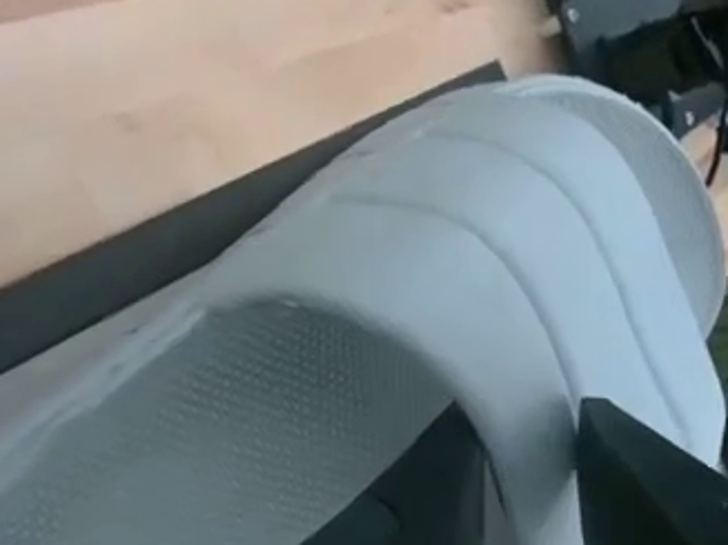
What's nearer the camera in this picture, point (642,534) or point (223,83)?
point (642,534)

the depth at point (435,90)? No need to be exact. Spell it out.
seventeen inches

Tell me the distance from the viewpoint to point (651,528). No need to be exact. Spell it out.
three inches

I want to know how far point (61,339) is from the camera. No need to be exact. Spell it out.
eleven inches

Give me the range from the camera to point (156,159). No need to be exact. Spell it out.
thirteen inches

